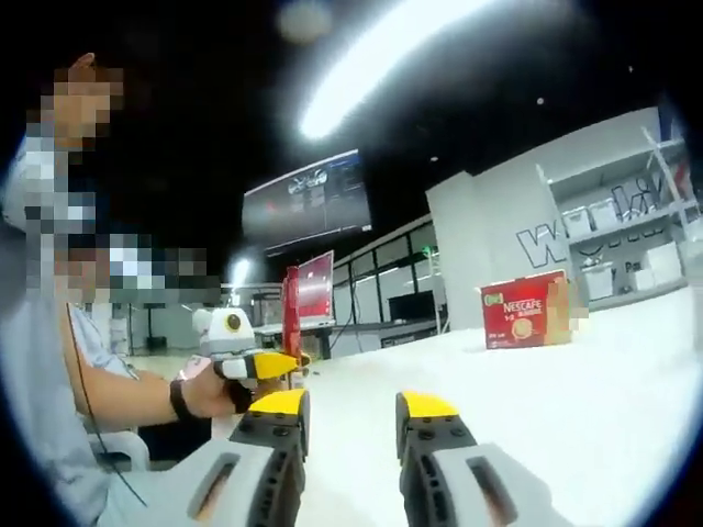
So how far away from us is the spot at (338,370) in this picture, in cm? 58.3cm.
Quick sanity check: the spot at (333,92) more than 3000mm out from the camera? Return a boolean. False
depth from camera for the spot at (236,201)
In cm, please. 288.9cm.
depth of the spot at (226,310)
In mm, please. 300mm.
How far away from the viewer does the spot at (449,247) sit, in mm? 2780mm.
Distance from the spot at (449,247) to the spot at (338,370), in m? 2.634m.
